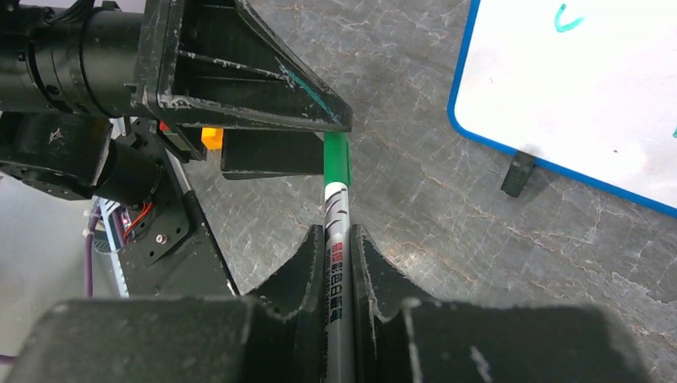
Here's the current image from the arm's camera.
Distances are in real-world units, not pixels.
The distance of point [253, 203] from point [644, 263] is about 31 cm.
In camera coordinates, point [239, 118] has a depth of 16 cm.
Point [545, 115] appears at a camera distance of 23 cm.
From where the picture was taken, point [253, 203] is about 37 cm away.
